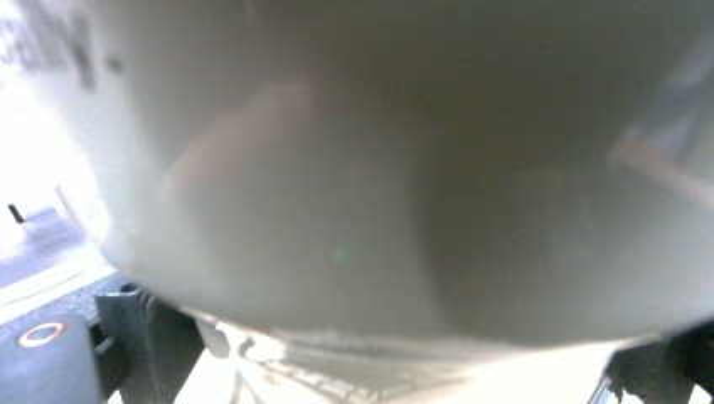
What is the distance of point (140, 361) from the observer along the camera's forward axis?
6.8 cm

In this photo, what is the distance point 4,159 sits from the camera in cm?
102.3

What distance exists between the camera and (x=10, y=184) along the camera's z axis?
41.62 inches

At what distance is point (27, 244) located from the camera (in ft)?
4.663

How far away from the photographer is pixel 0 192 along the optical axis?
41.44 inches

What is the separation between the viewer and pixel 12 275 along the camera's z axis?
1267 millimetres

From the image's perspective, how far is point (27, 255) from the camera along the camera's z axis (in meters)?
1.365
